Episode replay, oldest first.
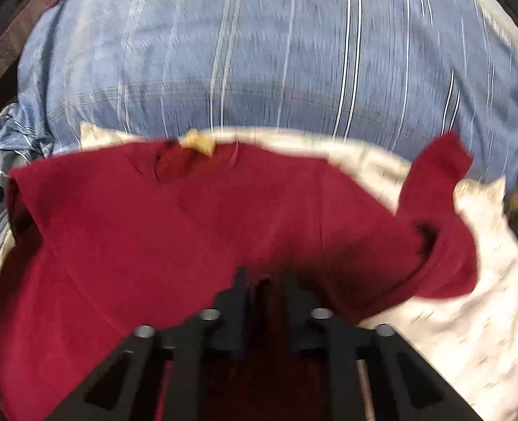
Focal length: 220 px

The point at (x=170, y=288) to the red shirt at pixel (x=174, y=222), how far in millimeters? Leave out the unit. 52
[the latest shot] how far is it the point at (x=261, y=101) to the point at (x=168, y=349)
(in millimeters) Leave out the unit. 262
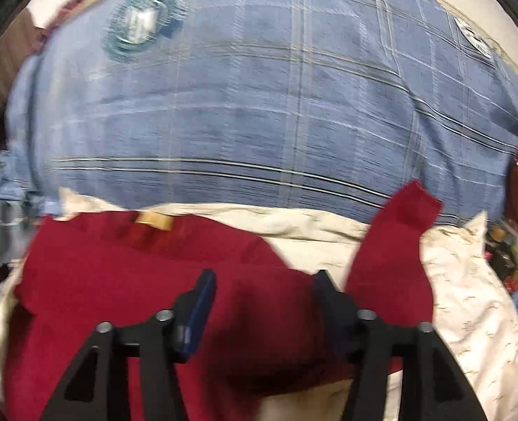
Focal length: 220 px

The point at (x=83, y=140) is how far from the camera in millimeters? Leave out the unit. 268
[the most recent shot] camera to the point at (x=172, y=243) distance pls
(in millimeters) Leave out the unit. 241
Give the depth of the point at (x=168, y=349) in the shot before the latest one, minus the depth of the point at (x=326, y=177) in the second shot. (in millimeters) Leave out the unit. -216
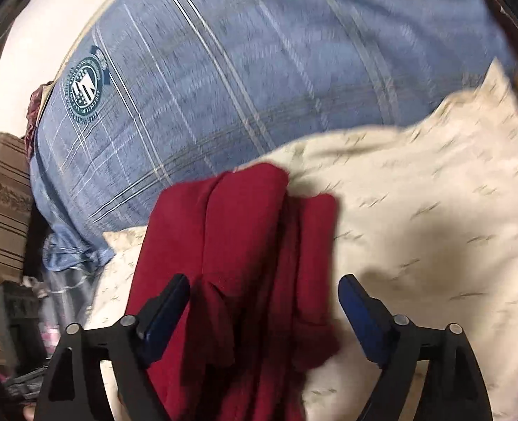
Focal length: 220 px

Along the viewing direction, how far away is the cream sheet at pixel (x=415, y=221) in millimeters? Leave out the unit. 124
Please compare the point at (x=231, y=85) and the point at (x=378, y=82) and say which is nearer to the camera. point at (x=378, y=82)
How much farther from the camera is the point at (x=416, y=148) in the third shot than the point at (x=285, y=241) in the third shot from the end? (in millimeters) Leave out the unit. 28
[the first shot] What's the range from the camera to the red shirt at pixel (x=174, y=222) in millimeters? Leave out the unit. 147
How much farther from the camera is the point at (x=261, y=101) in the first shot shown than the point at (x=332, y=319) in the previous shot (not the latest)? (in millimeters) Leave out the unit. 165
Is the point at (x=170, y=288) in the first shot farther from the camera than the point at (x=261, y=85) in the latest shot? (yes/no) no
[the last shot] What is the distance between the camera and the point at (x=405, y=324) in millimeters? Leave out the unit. 61
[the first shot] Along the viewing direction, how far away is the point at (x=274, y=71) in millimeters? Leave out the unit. 225
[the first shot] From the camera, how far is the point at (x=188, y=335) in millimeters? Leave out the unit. 61
